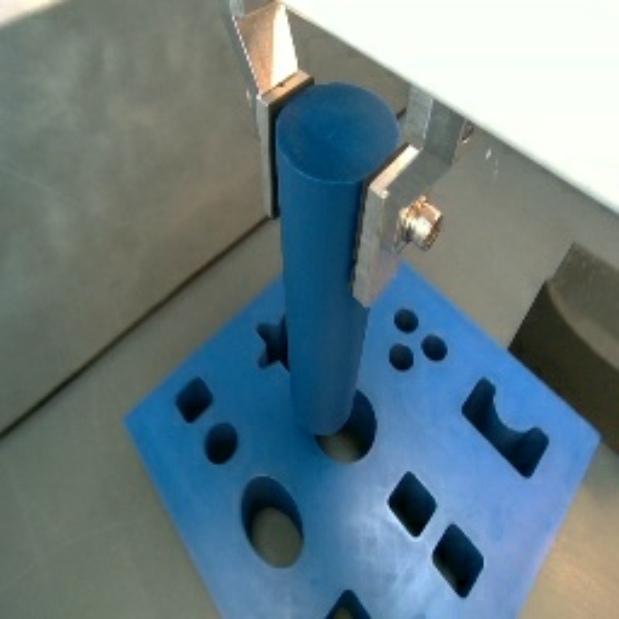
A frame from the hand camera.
Q1. How much depth separates the flat blue block at (213, 417) from point (516, 216) in inches? Round it. Reply in plain English.
A1. Close to 6 in.

Q2. I need to know: is point (112, 455) nearer the camera than point (436, 412) is?
A2. nope

Q3. Would you say point (245, 363) sits under 7 in away from the camera?
A3. nope

Q4. Camera-wise, point (567, 479) or point (269, 51), which is closer? Reply in plain English.
A4. Point (269, 51) is the nearer one.

